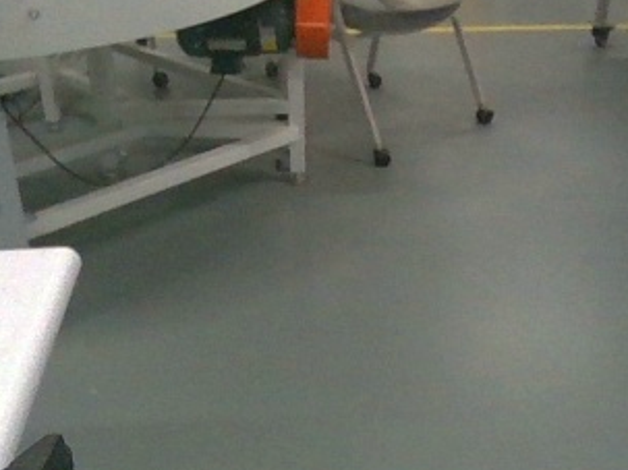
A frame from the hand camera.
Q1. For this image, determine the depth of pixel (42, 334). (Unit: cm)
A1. Seen from the camera, pixel (42, 334) lies at a depth of 56.5cm.

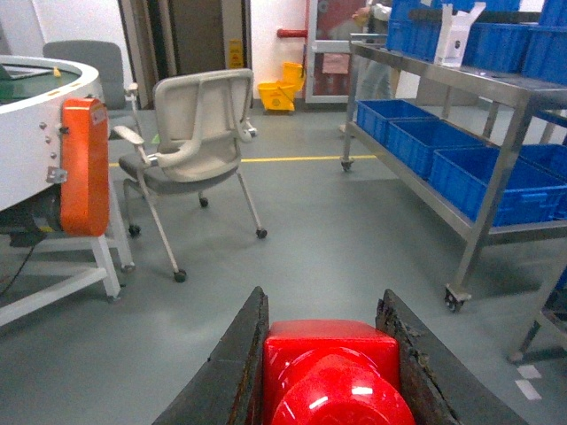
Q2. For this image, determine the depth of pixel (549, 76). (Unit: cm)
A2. Seen from the camera, pixel (549, 76) lies at a depth of 127.0cm.

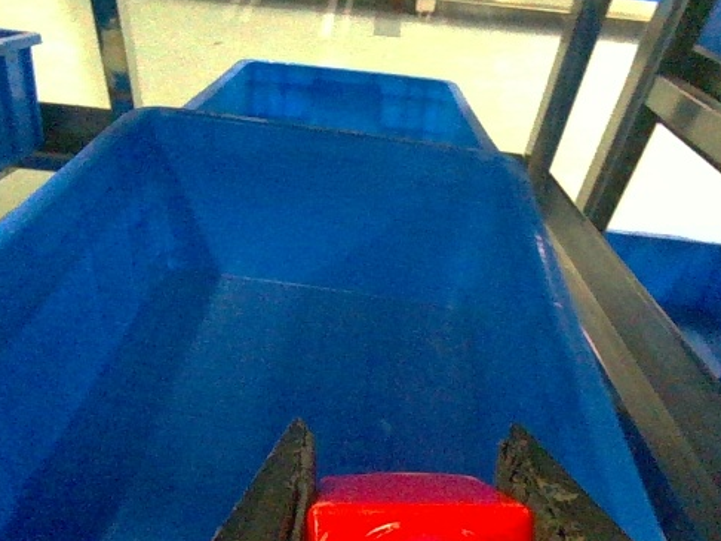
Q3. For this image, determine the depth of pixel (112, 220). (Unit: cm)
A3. Seen from the camera, pixel (112, 220) lies at a depth of 45.6cm.

